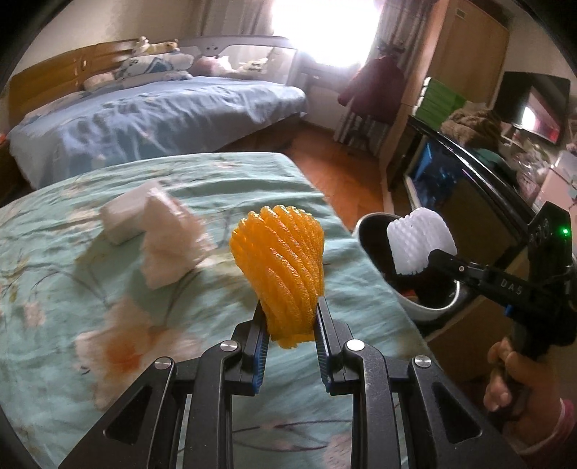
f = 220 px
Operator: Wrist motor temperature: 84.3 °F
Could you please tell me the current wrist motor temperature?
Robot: 84.3 °F
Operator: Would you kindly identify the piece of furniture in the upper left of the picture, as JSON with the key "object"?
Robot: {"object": "bed"}
Operator: From the camera, how far is the spot at [462, 180]?
Robot: The spot at [462, 180] sits about 49.3 centimetres away.
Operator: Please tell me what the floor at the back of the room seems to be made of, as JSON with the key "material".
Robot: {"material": "wood"}
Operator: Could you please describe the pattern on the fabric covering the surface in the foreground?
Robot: It has a floral pattern with large flowers and stems.
